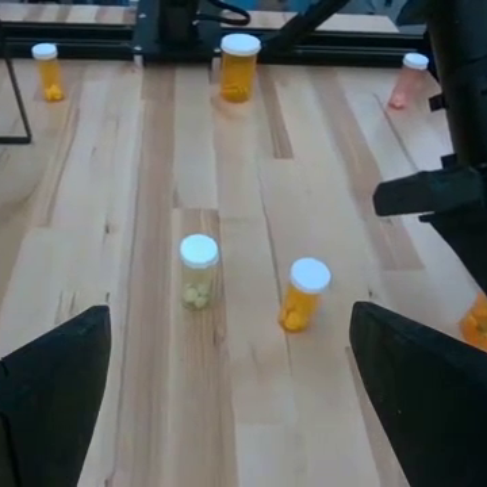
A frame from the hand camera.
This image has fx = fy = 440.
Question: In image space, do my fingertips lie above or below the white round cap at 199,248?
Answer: below

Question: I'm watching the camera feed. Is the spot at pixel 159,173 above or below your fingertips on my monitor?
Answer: above

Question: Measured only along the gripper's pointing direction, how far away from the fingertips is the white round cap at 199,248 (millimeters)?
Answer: 191

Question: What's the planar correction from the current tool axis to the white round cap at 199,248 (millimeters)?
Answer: 4 to the left, then 49 down

